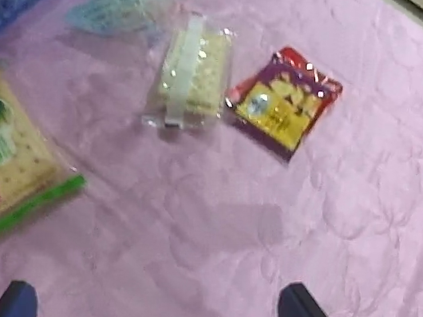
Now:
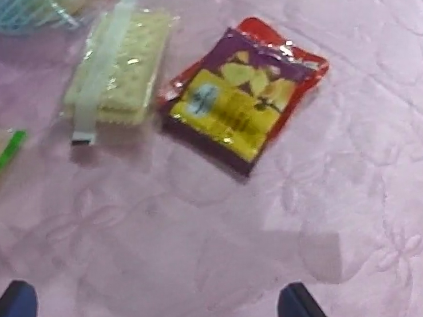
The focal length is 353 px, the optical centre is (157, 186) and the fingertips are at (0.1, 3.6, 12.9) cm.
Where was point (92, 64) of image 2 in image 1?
[176, 68]
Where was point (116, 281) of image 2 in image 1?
[199, 229]
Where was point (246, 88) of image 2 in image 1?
[289, 99]
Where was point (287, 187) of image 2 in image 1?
[313, 171]
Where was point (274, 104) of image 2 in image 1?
[307, 112]
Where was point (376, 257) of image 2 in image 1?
[374, 224]
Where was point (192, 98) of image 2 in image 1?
[251, 102]
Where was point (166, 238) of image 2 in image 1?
[235, 199]
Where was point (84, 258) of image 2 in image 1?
[174, 212]
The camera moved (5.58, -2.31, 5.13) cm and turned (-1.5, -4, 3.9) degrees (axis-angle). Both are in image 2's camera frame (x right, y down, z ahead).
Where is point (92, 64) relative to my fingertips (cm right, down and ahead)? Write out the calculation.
In image 1: (176, 68)
Lens distortion: small
With the camera's turn undone = (176, 68) rotated by (1.5, 4, -3.9) degrees = (193, 55)
Disparity in x = 193 - 92 = 101 px
Pixels from centre = 193 - 157 = 36 px
Depth = (focal length * move right - pixels from centre * move ahead) / disparity = (353 * 5.58 - 36 * 5.13) / 101 = (1969.74 - 184.68) / 101 = 1785.06 / 101 = 17.7 cm
Right of the camera ~ -3.5 cm
Down from the camera ~ -6.5 cm
From the fingertips = (right, down, depth) - fingertips = (-3.5, -6.5, 17.7) - (0.1, 3.6, 12.9) = (-3.6, -10.1, 4.8) cm
Between the fingers? no
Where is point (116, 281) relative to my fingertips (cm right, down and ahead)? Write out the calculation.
In image 1: (199, 229)
Lens distortion: small
With the camera's turn undone = (199, 229) rotated by (1.5, 4, -3.9) degrees = (227, 216)
Disparity in x = 227 - 116 = 111 px
Pixels from centre = 227 - 157 = 70 px
Depth = (focal length * move right - pixels from centre * move ahead) / disparity = (353 * 5.58 - 70 * 5.13) / 111 = (1969.74 - 359.1) / 111 = 1610.64 / 111 = 14.5 cm
Right of the camera ~ -1.8 cm
Down from the camera ~ 4.0 cm
From the fingertips = (right, down, depth) - fingertips = (-1.8, 4.0, 14.5) - (0.1, 3.6, 12.9) = (-1.9, 0.4, 1.6) cm
Between the fingers? maybe
